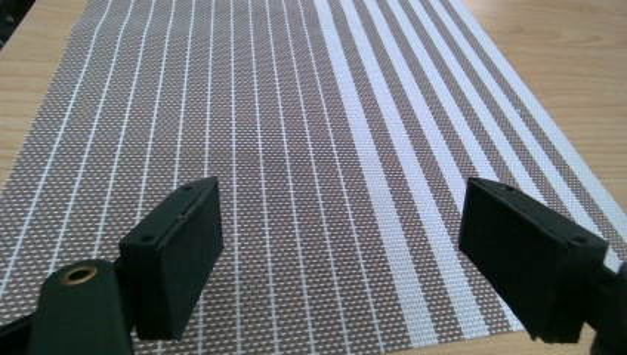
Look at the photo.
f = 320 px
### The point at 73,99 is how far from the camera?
Its depth is about 0.156 metres.

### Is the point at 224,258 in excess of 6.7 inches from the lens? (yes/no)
no

